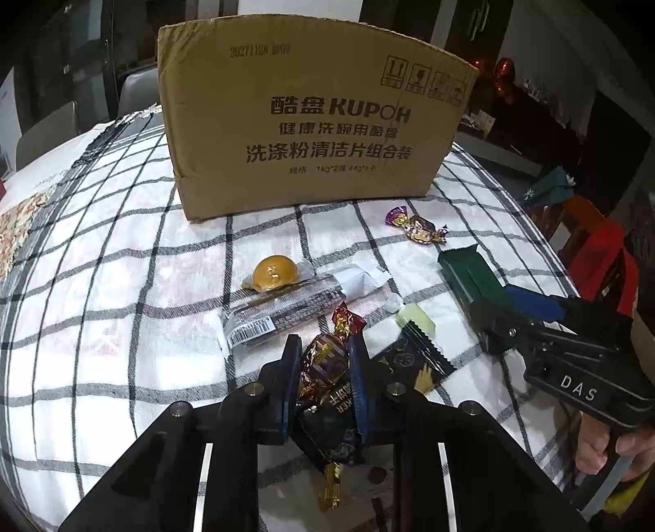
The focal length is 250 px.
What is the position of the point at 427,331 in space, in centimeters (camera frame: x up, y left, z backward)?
(-3.2, -6.1, -13.9)

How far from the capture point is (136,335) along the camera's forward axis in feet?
0.393

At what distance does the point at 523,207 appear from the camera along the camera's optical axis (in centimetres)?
41.5

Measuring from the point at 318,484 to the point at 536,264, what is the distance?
0.302 meters

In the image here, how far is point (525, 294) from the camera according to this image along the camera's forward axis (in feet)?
0.480

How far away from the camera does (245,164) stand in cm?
15.3

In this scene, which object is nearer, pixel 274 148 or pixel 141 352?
pixel 141 352

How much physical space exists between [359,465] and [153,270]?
0.580ft

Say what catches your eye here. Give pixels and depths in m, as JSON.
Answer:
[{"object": "green packet", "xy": [471, 274], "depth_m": 0.164}, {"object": "black snack packet", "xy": [328, 434], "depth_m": 0.102}, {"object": "checked tablecloth", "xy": [123, 287], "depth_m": 0.137}, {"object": "pale green candy", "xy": [416, 319], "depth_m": 0.142}, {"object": "yellow jelly cup", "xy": [272, 272], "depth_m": 0.144}, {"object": "cardboard box", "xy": [311, 123], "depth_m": 0.142}]

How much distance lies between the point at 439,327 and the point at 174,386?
166 mm

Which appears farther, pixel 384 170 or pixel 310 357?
pixel 384 170

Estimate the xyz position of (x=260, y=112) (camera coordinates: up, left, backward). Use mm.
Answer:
(100, 39, -124)

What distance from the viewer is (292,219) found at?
0.635 feet

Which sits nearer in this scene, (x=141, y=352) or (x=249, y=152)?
(x=141, y=352)

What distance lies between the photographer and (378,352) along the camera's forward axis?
13.0 cm

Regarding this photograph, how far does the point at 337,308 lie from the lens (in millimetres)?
139

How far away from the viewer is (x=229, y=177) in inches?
6.15

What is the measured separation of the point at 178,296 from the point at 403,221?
0.584 ft
